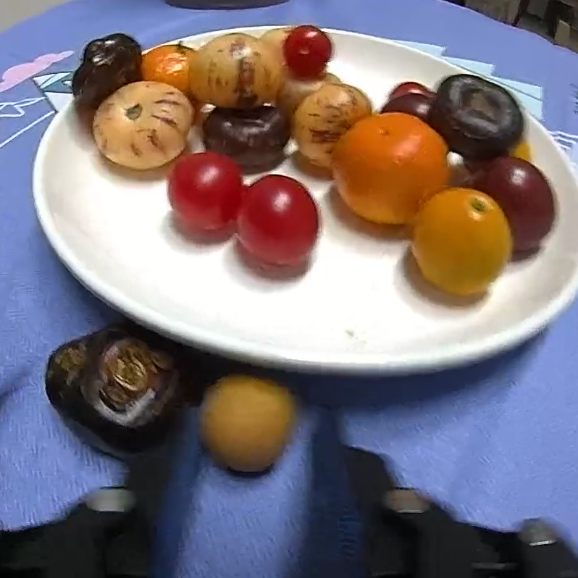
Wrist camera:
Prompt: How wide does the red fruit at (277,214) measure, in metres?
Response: 0.027

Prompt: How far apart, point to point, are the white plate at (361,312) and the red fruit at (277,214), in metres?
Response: 0.045

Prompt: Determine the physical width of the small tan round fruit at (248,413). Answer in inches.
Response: 1.0

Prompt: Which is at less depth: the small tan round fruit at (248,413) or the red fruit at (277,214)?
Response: small tan round fruit

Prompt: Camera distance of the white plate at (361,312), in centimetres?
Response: 15.3

